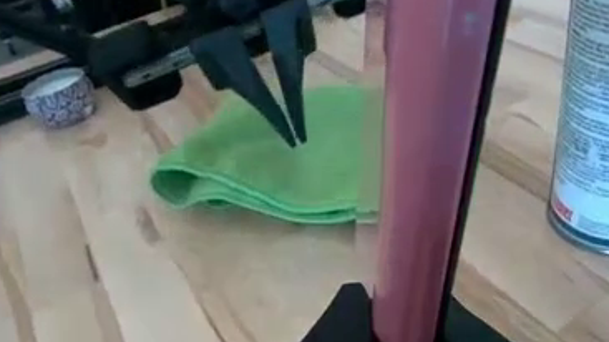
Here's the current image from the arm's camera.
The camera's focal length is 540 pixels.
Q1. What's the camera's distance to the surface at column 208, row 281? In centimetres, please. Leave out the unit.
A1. 32.4

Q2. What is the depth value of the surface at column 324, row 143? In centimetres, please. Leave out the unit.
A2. 38.7

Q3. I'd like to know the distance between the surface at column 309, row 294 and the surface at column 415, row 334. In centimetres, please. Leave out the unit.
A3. 22.8

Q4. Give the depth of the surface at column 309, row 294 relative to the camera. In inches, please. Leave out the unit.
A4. 11.7

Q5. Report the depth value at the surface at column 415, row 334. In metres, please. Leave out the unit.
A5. 0.074

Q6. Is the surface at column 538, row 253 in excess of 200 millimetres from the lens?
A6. yes

